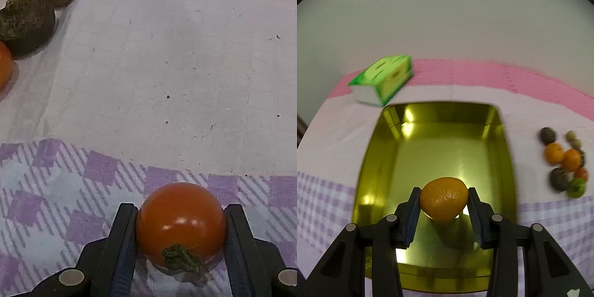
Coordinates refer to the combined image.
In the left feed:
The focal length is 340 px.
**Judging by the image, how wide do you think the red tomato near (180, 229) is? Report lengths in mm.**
29 mm

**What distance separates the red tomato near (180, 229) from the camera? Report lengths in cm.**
10.1 cm

